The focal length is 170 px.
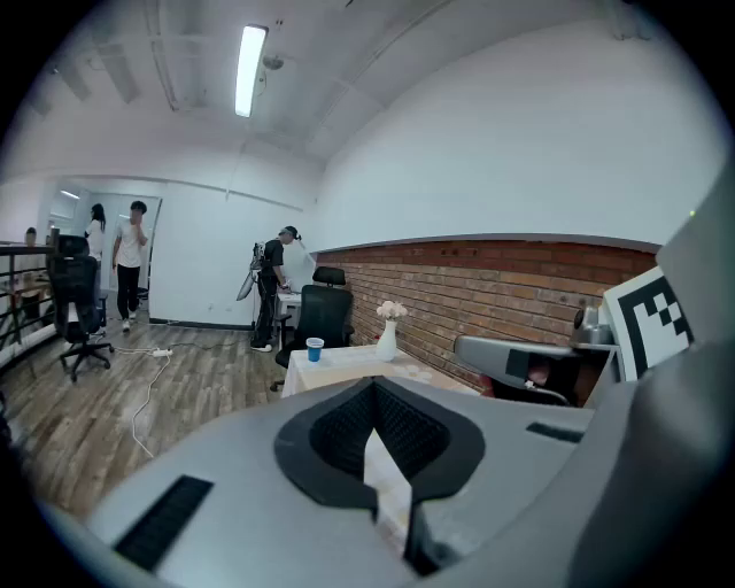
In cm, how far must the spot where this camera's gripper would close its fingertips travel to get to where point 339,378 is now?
59.0

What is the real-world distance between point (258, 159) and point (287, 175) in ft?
1.815

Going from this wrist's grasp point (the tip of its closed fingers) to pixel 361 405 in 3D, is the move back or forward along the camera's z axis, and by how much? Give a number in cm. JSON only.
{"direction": "back", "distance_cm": 2.0}

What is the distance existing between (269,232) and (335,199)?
4.094ft

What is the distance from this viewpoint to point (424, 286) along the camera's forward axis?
109.0 centimetres

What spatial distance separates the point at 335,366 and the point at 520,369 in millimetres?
708

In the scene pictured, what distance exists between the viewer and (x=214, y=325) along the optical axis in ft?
7.157

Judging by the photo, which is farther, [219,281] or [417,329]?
[219,281]

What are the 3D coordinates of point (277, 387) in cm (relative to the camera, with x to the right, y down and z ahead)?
(-85.5, 89.1, 140.6)

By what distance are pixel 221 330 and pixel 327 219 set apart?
2.386 metres

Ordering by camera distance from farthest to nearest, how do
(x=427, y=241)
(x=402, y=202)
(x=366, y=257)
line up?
(x=366, y=257) → (x=402, y=202) → (x=427, y=241)

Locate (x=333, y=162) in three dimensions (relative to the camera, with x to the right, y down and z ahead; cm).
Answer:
(-57.7, -217.2, 246.0)

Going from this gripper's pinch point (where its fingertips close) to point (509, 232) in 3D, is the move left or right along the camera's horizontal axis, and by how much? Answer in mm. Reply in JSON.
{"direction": "right", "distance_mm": 585}

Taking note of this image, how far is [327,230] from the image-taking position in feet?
7.118

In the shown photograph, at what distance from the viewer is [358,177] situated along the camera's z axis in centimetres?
167.7

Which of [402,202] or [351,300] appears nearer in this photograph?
[402,202]

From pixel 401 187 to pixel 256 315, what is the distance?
2.769 meters

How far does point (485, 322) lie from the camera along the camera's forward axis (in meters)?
0.763

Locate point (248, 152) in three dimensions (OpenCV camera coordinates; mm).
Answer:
(-1912, -2255, 1983)

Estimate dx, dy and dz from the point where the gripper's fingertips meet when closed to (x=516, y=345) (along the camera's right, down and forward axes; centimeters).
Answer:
(9.8, -1.6, -1.0)

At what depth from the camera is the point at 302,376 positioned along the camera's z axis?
59.0cm

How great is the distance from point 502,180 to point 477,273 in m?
0.477

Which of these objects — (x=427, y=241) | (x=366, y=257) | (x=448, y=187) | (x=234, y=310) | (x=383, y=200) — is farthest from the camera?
(x=234, y=310)

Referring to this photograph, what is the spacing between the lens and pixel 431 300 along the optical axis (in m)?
1.038

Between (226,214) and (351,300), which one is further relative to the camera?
(226,214)

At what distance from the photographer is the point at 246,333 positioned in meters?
2.405

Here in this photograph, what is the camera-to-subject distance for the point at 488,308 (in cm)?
75.6
